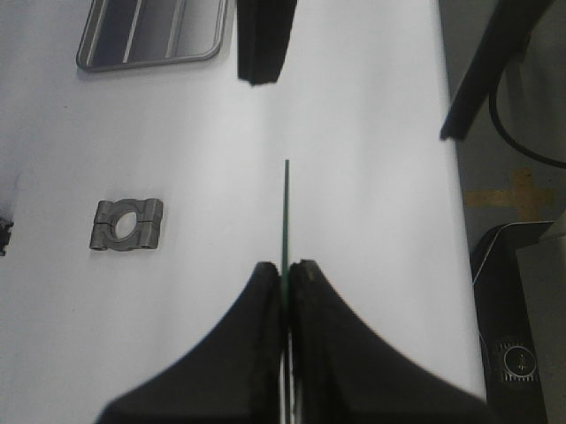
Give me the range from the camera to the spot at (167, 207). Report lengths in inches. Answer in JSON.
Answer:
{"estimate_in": 13.4}
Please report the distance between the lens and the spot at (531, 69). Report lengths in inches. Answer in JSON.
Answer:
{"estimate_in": 42.7}
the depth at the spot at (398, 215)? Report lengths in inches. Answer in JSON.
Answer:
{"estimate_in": 11.6}
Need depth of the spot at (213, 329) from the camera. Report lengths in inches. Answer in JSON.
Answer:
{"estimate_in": 3.4}
